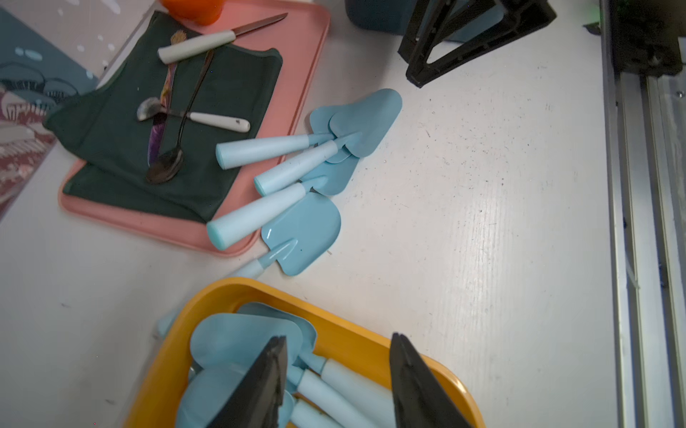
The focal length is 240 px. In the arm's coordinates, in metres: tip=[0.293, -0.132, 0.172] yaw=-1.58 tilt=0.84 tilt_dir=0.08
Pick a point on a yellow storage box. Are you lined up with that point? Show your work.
Yellow storage box: at (352, 333)
Spot straight below the gripper: (350, 326)
Offset right in the picture ≈ 0.001 m
Offset up in the picture ≈ -0.005 m
Picture right, in the arm's axes = (cos(yaw), sin(yaw)) = (cos(-1.58), sin(-1.58)) = (-0.009, -1.000)
Picture up, in the arm's axes = (-sin(yaw), cos(yaw)) = (1.000, -0.009)
Move = offset right × picture right + offset up × picture up = 0.001 × (-0.009, -1.000) + (-0.005) × (1.000, -0.009) = (-0.005, -0.001) m
Goal = tip + move = (0.293, -0.132) + (-0.005, -0.001) = (0.288, -0.133) m
Distance to move = √((-0.005)² + (-0.001)²) = 0.005 m
Lined up (within 0.02 m)? 0.005 < 0.02, so yes
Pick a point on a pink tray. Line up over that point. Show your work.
Pink tray: at (303, 74)
Spot straight below the gripper: (350, 326)
Offset right in the picture ≈ -0.065 m
Offset up in the picture ≈ 0.308 m
Picture right, in the arm's axes = (cos(yaw), sin(yaw)) = (cos(-1.58), sin(-1.58)) = (-0.009, -1.000)
Picture up, in the arm's axes = (-sin(yaw), cos(yaw)) = (1.000, -0.009)
Move = offset right × picture right + offset up × picture up = -0.065 × (-0.009, -1.000) + 0.308 × (1.000, -0.009) = (0.309, 0.062) m
Goal = tip + move = (0.293, -0.132) + (0.309, 0.062) = (0.602, -0.070) m
Distance to move = √(0.309² + 0.062²) = 0.315 m
Already lined up (within 0.02 m)? 0.315 ≥ 0.02, so no
